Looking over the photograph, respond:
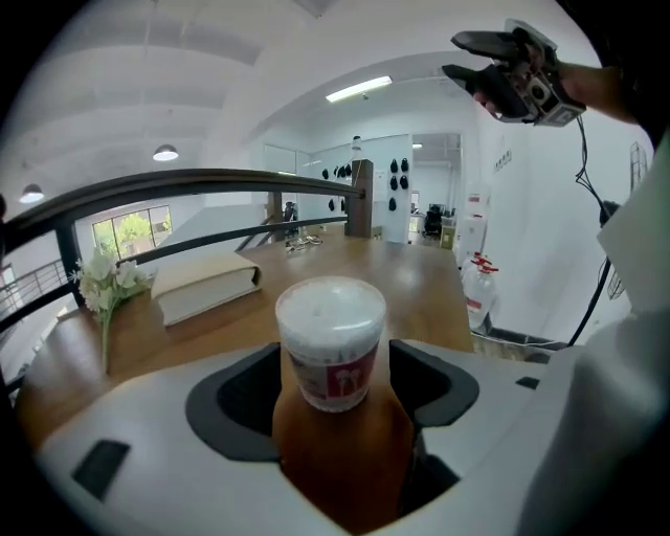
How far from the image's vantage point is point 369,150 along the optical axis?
2741mm

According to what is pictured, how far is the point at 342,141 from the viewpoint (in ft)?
9.62

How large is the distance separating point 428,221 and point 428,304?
5686 mm

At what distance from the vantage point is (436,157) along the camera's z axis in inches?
172.54

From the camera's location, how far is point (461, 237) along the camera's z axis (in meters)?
1.67

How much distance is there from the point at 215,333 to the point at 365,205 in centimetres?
135.3

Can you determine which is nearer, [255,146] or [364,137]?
[255,146]

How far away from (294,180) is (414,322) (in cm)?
75.6

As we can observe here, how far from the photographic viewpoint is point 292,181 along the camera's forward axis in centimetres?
67.3

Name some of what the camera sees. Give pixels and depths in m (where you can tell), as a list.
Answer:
- dark railing (208, 184): 0.404 m
- cotton swab container (330, 339)
- strip light (360, 90)

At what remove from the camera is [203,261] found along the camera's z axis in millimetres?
236

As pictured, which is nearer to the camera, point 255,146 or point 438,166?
point 255,146

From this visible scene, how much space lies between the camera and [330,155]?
10.589 ft

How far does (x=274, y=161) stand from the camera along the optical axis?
300.9cm

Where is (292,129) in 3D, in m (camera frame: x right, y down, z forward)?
(-0.978, -3.120, 2.834)

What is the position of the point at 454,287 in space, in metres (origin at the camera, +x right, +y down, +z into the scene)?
(0.200, 0.034, 0.229)

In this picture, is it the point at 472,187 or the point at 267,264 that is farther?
the point at 472,187

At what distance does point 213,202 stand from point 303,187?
4956 mm
